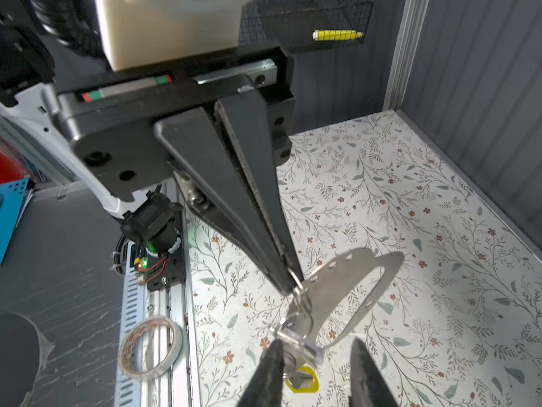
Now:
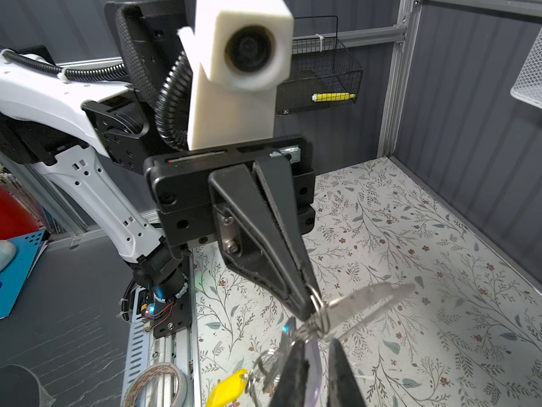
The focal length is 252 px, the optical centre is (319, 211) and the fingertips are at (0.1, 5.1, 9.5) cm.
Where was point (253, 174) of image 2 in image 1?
[217, 125]
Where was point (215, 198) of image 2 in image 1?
[168, 155]
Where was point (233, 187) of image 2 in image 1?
[193, 152]
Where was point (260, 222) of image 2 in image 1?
[232, 199]
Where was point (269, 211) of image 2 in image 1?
[243, 182]
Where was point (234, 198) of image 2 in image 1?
[194, 165]
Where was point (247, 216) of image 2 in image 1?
[213, 189]
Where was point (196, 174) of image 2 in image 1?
[132, 124]
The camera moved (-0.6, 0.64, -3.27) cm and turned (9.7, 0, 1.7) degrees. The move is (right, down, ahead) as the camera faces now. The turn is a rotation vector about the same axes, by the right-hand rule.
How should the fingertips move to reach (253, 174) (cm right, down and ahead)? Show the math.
In image 1: (217, 125)
Lens distortion: small
Corrected for the turn = (217, 125) rotated by (-9.7, 0, -1.7) degrees = (219, 173)
Disparity in x = 219 − 253 = -34 px
Pixels from centre = 219 − 319 = -100 px
Depth = (focal length × move right − pixels from centre × move ahead) / disparity = (252 × (-0.6) − (-100) × (-3.27)) / (-34) = (-151.2 − 327) / (-34) = -478.2 / (-34) = 14.1 cm
Right of the camera ≈ -3.7 cm
Down from the camera ≈ -1.9 cm
Offset = (right, down, depth) − fingertips = (-3.7, -1.9, 14.1) − (0.1, 5.1, 9.5) = (-3.8, -7.0, 4.6) cm
Between the fingers? no
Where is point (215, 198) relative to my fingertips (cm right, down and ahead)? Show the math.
In image 1: (168, 155)
Lens distortion: small
Corrected for the turn = (168, 155) rotated by (-9.7, 0, -1.7) degrees = (170, 203)
Disparity in x = 170 − 215 = -45 px
Pixels from centre = 170 − 319 = -149 px
Depth = (focal length × move right − pixels from centre × move ahead) / disparity = (252 × (-0.6) − (-149) × (-3.27)) / (-45) = (-151.2 − 487.23) / (-45) = -638.43 / (-45) = 14.2 cm
Right of the camera = (x − centre x) × depth / focal length = (215 − 319) × 14.2 / 252 = -5.9 cm
Down from the camera = (y − centre y) × depth / focal length = (198 − 211) × 14.2 / 252 = -0.7 cm
Offset = (right, down, depth) − fingertips = (-5.9, -0.7, 14.2) − (0.1, 5.1, 9.5) = (-6.0, -5.8, 4.7) cm
Between the fingers? no
